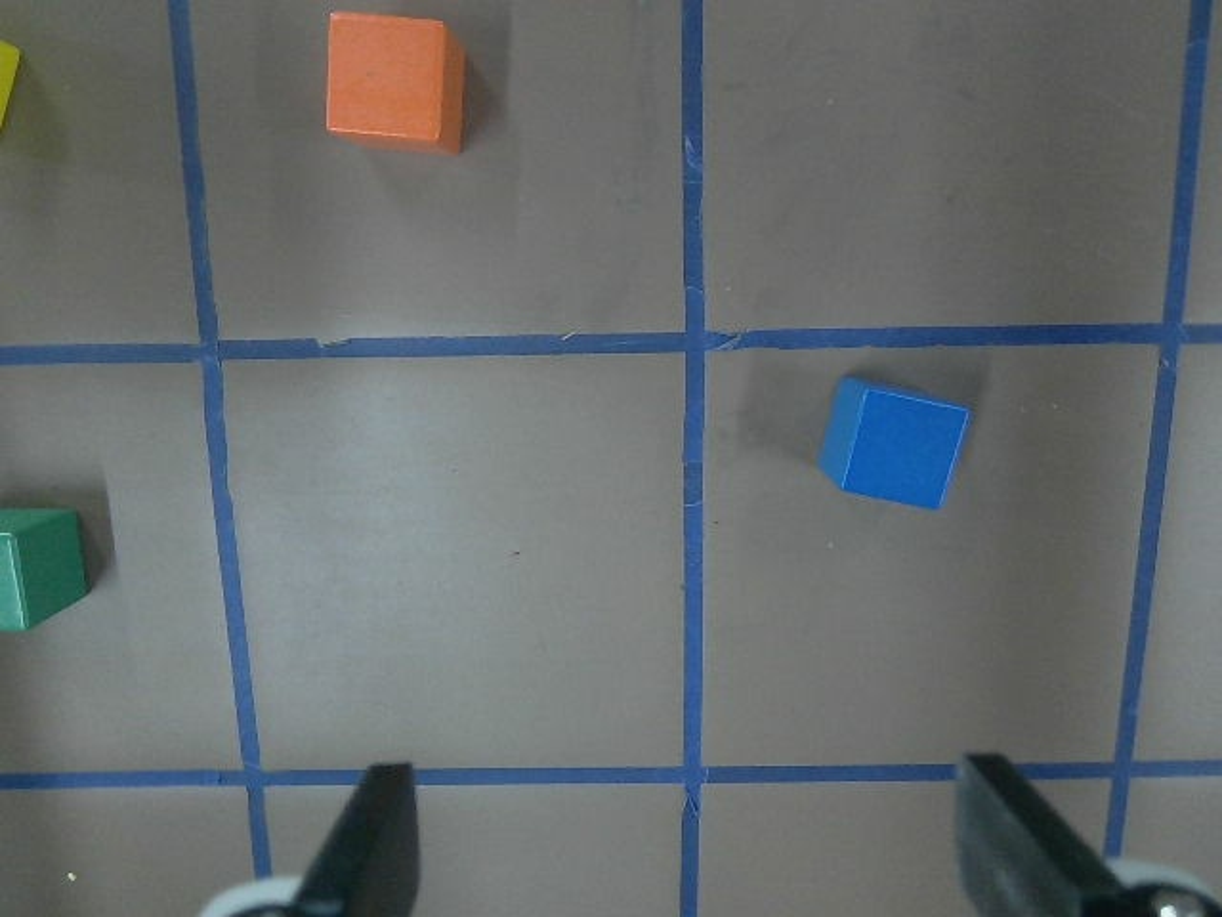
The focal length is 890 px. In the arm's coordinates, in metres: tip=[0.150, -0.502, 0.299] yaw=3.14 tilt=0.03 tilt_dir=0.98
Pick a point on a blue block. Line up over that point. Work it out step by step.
Blue block: pixel (892, 440)
Going straight down, the gripper lands at: (648, 492)
Gap right in the image ~ 0.110 m
Gap up in the image ~ 0.030 m
Image right, in the arm's axes = (cos(yaw), sin(yaw)) = (cos(3.14), sin(3.14)) = (-1.000, 0.002)
Image up, in the arm's axes = (-sin(yaw), cos(yaw)) = (-0.002, -1.000)
Move = gap right * image right + gap up * image up = 0.110 * (-1.000, 0.002) + 0.030 * (-0.002, -1.000) = (-0.110, -0.030) m
Target = tip + move = (0.150, -0.502) + (-0.110, -0.030) = (0.040, -0.532) m
Distance to move = sqrt((-0.110)**2 + (-0.030)**2) = 0.114 m
Lined up already (within 0.02 m)? 0.114 >= 0.02, so no
